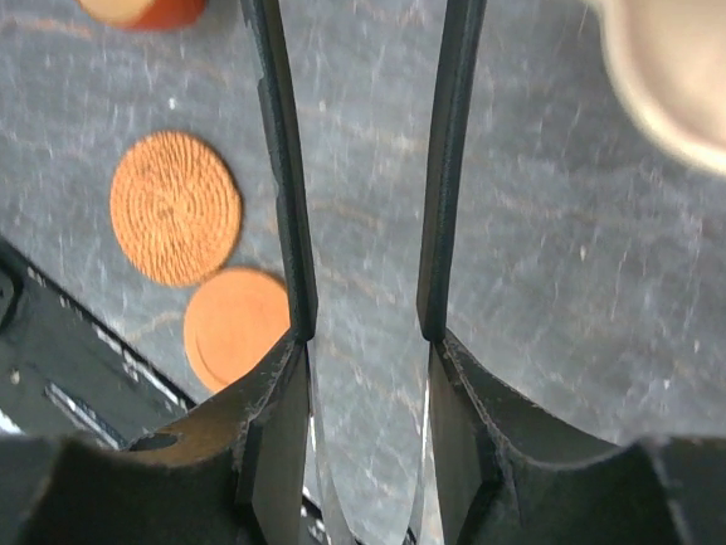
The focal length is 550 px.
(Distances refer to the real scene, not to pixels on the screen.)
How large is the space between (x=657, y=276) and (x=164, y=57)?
0.322 metres

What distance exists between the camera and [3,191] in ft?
1.349

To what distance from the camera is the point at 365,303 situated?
1.068 feet

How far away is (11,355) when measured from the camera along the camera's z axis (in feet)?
1.378

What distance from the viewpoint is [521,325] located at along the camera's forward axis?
0.297 meters

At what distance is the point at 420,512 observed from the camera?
328 mm

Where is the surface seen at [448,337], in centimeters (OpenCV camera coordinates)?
(2.1, 1.6, 13.2)

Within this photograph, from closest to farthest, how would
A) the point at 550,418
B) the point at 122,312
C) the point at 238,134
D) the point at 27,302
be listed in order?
the point at 550,418, the point at 238,134, the point at 122,312, the point at 27,302

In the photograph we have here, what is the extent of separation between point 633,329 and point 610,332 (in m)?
0.011

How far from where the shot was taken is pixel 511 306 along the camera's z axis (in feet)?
0.975

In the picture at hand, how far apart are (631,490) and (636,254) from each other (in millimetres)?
266

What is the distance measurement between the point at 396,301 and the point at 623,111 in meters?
0.156

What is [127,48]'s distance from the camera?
36.2 cm

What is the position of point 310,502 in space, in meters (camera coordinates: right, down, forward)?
(-0.034, 0.150, 0.352)

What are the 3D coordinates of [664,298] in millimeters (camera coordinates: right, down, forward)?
(154, 14, 271)

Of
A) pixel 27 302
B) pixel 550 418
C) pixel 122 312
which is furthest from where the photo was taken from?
pixel 27 302

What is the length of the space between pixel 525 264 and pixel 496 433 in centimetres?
22.9

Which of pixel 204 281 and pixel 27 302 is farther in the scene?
pixel 27 302

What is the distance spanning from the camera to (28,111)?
1.297 feet

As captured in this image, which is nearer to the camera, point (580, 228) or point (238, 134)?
point (580, 228)

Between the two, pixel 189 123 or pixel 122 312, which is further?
pixel 122 312

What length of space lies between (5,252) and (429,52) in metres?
0.345

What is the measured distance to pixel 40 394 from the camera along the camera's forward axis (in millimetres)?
413
